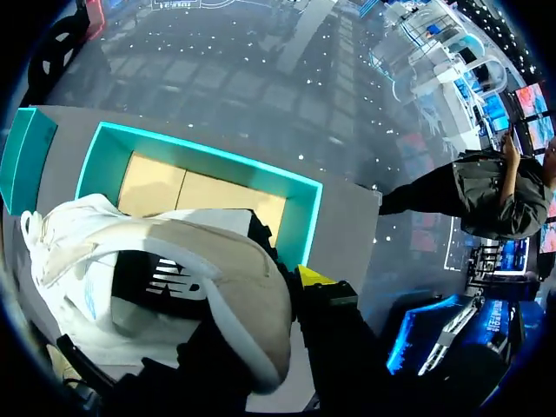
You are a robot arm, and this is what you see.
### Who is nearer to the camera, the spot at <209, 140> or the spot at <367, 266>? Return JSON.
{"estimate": "spot at <209, 140>"}

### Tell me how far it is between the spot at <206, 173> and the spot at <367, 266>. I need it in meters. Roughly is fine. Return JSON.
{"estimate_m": 0.46}

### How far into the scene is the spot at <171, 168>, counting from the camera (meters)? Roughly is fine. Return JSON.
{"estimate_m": 0.32}

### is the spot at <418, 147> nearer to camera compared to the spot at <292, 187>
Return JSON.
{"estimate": false}

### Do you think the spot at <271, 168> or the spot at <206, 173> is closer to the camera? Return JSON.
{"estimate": "spot at <271, 168>"}

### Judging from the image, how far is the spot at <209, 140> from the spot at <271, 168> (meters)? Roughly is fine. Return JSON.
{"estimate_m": 0.20}

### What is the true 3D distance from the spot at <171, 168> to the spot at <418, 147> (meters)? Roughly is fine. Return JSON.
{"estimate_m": 2.33}

